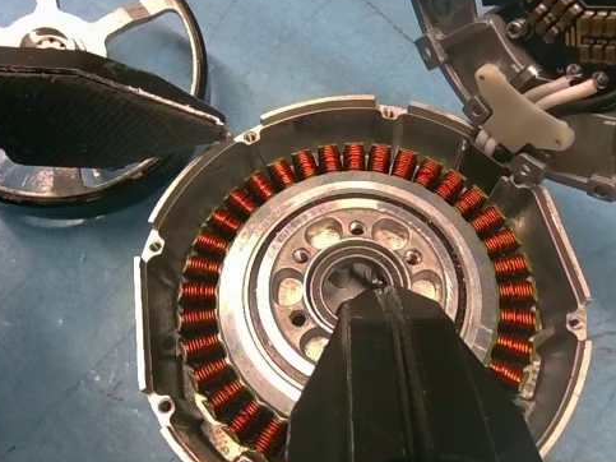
Which one is more distant from the lens: the spot at pixel [268, 383] or the spoked rotor near [47, 33]?
spoked rotor near [47, 33]

How far does the spoked rotor near [47, 33] sit from the spot at pixel [268, 383]? Answer in millimetres. Digits only.
118

Quick one: depth of the spot at pixel [324, 341]? Answer in millimetres. Digits only.
117

Which object lies further away from the lens, the spot at pixel [137, 44] or the spot at pixel [369, 285]?
spot at pixel [137, 44]

Can you tell how far the spot at pixel [216, 230] is from the camera? Answer in millimetres. Digits only.
124

What is the distance between the camera and the spot at pixel [434, 236]? Answer in millimetres. Digits only.
117

Give me the depth of the spot at pixel [207, 360]. Answer in millimetres. Digits only.
113

